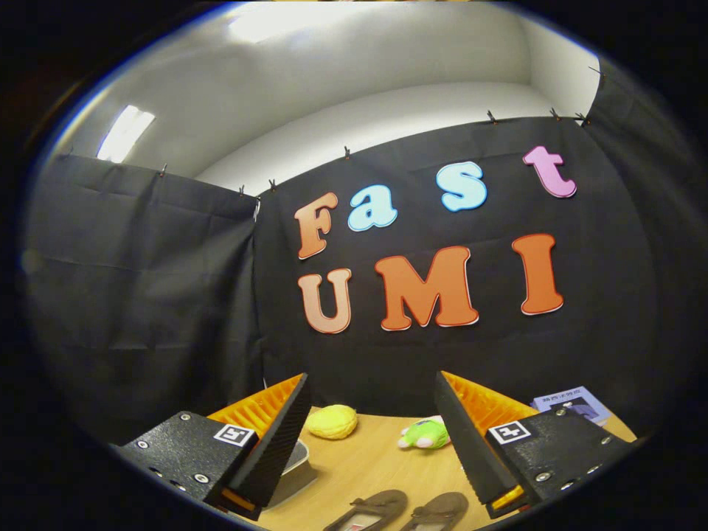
Question: Is the distance from the camera to the surface at (x=200, y=137) greater than the distance to the surface at (x=327, y=201)?
Answer: yep

Question: How far from the camera would you say the surface at (x=226, y=162) is? Use m. Just the number.
Answer: 2.53

Question: Give me the range from the camera to the surface at (x=391, y=366). Use m. Just the number.
Answer: 0.85

Question: Order the surface at (x=218, y=259) and the surface at (x=181, y=252) by distance to the camera: which is closest?
Answer: surface at (x=181, y=252)

Question: Estimate how far from the lens the surface at (x=331, y=206) is. Use m. Just the number.
Answer: 1.19

